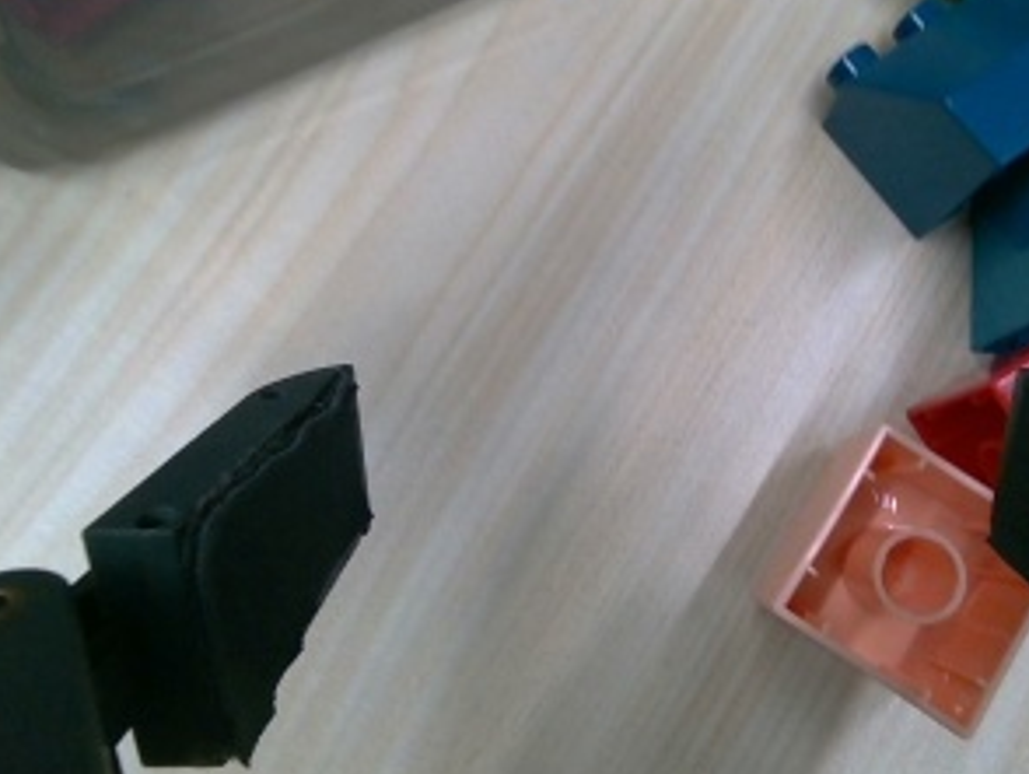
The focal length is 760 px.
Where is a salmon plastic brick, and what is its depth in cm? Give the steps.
Location: (887, 579)
Edges: (858, 665), (975, 486)
Span in the image = sqrt((975 - 858)^2 + (665 - 486)^2) = 214 px
True span: about 3.1 cm
Distance = focal length * true span / span in the image = 760 * 3.1 / 214 = 11.0 cm
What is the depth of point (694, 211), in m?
0.144
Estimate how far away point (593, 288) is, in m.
0.141
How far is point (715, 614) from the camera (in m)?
0.130
